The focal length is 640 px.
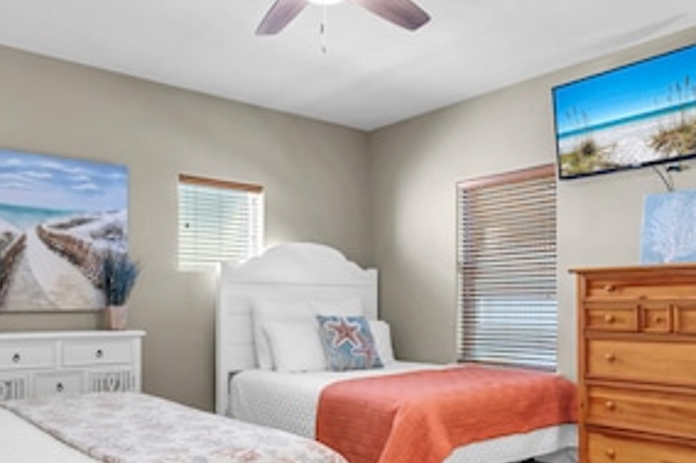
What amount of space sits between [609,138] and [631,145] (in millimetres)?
153

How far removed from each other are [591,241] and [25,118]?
3602 mm

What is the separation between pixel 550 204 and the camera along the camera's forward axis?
443cm

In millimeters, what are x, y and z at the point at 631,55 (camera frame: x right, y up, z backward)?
(1717, 1035, -4008)

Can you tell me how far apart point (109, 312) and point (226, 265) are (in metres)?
0.88

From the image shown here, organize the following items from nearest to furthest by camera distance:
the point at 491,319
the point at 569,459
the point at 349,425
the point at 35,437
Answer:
the point at 35,437, the point at 349,425, the point at 569,459, the point at 491,319

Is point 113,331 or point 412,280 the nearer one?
point 113,331

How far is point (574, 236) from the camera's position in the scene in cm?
423

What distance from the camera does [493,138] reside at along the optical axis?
479 centimetres

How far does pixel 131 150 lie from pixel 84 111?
0.36 m

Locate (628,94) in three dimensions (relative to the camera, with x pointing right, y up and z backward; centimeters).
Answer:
(165, 78, -386)

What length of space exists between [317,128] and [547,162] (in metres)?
1.96

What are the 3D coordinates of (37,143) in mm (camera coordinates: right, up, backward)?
(-1892, 508, -4096)

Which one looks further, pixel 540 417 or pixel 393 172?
pixel 393 172

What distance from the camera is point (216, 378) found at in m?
4.55

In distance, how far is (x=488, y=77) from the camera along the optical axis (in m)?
4.54

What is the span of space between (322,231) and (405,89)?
1.34 meters

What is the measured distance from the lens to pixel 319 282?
5.06 meters

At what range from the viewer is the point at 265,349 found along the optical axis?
14.7 ft

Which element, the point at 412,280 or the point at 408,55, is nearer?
the point at 408,55

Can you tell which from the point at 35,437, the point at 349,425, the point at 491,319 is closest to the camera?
the point at 35,437

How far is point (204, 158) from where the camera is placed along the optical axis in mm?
4794

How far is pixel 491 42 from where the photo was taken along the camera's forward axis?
156 inches
